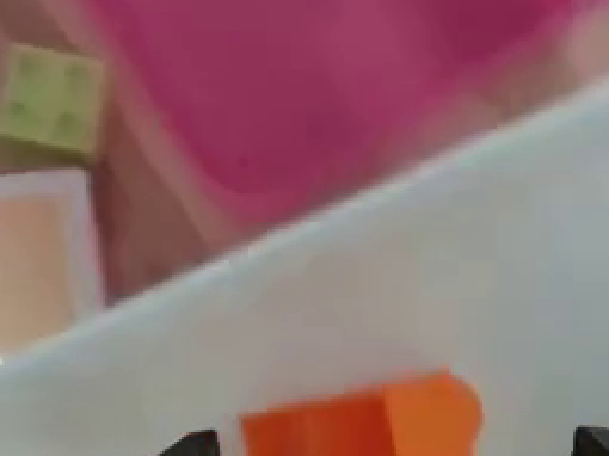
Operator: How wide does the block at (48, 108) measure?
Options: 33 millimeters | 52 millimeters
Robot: 33 millimeters
